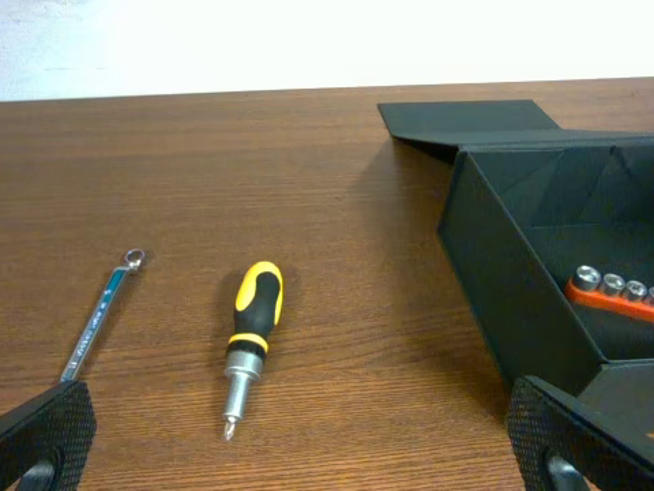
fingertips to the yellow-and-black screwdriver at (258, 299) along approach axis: 7 in
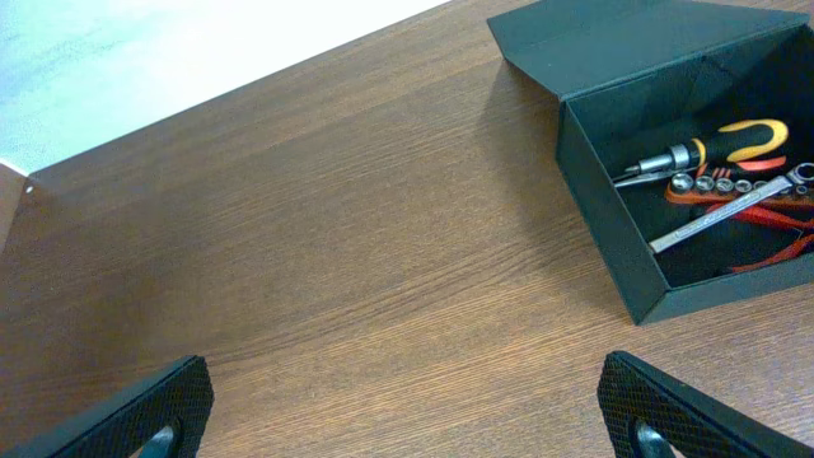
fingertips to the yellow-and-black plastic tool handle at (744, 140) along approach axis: 10 in
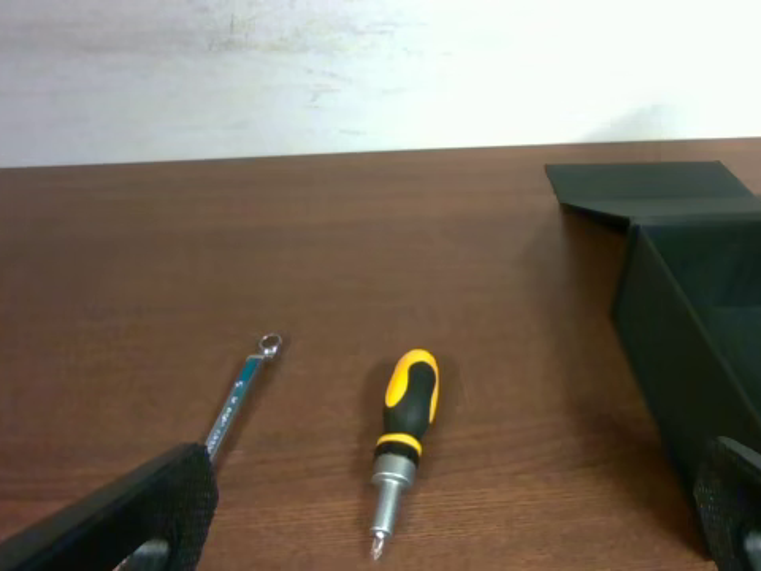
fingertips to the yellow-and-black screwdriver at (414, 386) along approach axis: 7 in
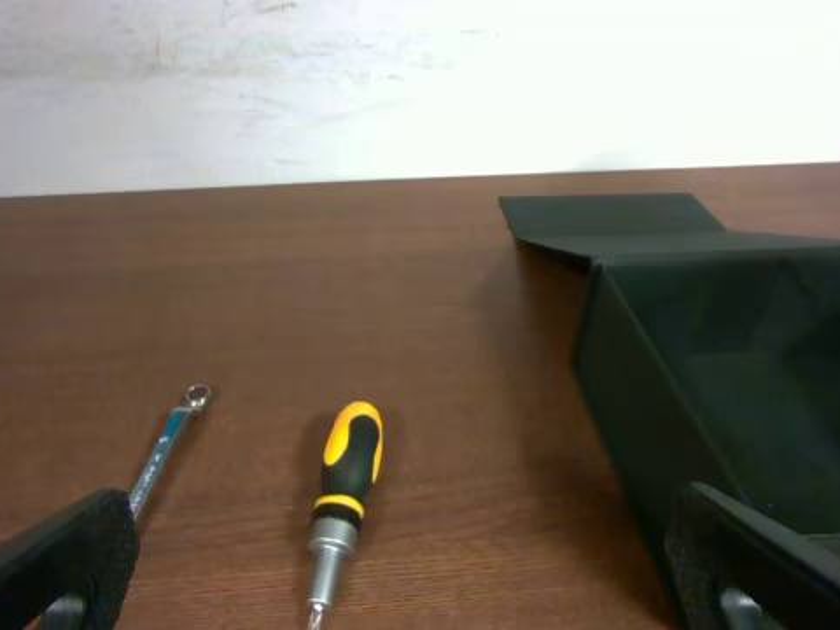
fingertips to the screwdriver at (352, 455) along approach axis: 6 in
